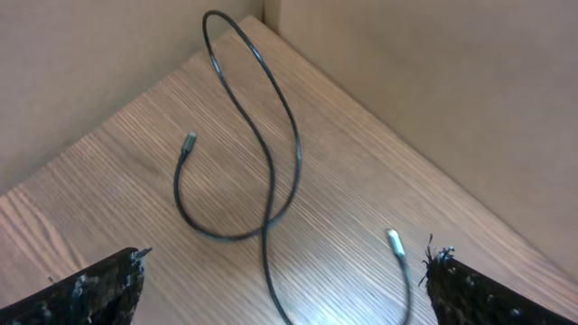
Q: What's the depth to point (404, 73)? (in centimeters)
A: approximately 32.9 cm
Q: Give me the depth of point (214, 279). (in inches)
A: approximately 12.8 in
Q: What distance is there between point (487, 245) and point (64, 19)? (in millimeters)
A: approximately 522 mm
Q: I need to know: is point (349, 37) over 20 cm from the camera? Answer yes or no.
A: yes
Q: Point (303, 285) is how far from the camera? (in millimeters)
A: approximately 330 mm
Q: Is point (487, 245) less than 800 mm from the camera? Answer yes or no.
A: yes
